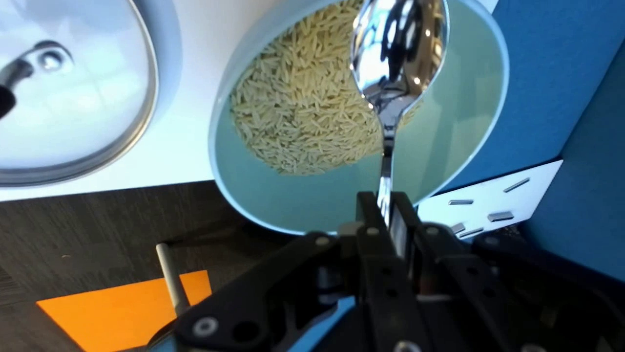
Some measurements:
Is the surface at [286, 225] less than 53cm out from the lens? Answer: Yes.
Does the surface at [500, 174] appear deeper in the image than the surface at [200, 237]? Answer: No.
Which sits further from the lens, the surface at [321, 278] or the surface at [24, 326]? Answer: The surface at [24, 326].
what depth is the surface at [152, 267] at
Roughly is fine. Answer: 130cm.
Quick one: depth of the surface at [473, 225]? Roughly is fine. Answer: 76cm.
